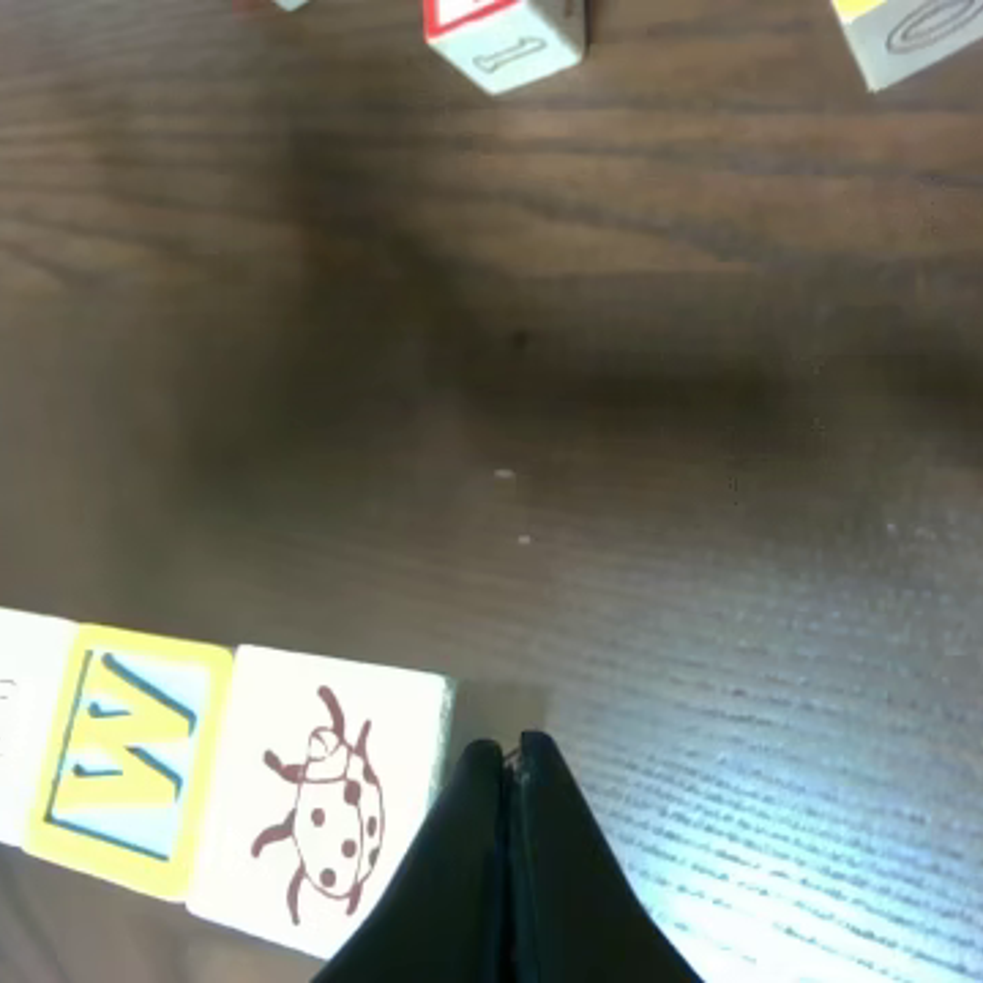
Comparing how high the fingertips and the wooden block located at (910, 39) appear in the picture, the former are lower.
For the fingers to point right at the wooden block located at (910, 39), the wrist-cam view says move up.
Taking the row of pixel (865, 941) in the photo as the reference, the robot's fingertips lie above it.
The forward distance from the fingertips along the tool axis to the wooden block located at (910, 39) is 12.0 cm.
